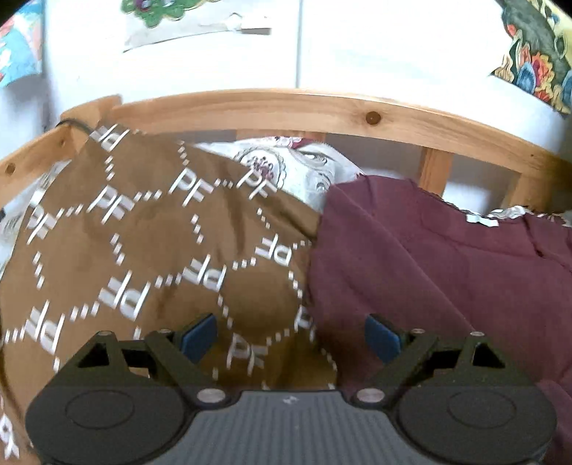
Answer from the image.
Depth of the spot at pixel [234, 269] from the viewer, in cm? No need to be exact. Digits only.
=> 23
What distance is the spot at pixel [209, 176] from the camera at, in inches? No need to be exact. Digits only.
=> 9
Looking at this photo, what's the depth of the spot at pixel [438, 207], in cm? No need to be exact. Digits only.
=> 33
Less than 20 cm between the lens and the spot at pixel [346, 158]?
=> No.
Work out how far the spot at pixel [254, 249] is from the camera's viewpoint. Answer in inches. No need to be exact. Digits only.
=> 10
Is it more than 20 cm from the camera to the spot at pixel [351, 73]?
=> Yes.
